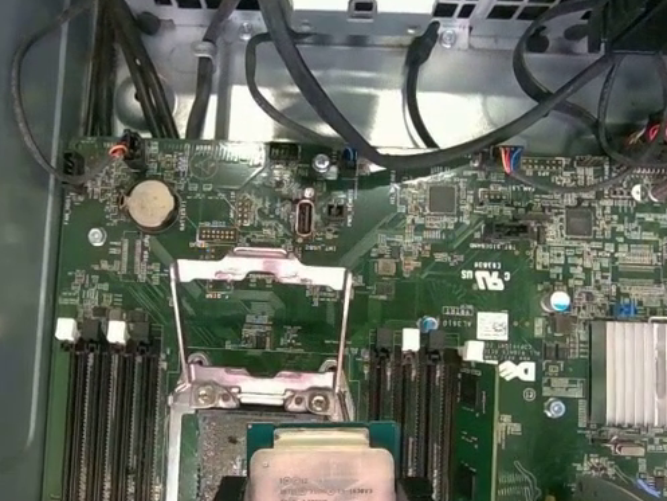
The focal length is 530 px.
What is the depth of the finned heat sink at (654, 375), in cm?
20.5
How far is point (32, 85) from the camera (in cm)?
20.4
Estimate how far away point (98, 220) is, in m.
0.228
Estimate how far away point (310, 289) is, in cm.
22.4
